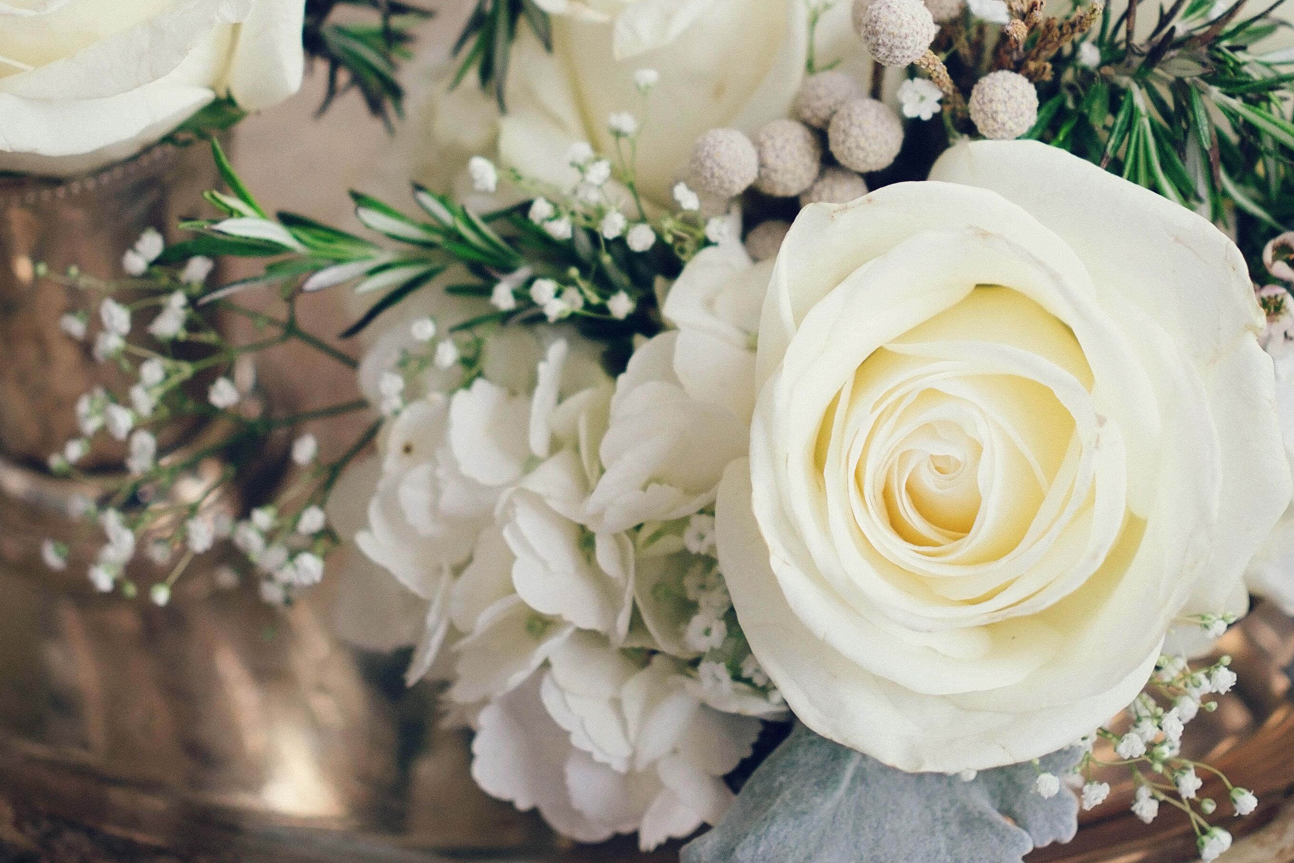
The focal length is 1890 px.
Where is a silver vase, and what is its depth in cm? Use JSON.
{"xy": [21, 321], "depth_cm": 29.8}
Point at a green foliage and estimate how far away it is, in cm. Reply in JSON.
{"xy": [454, 256], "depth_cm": 27.5}
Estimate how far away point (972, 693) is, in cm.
22.4
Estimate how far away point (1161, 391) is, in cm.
21.9
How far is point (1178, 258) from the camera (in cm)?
21.9
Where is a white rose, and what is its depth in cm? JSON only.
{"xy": [998, 456], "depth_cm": 22.6}
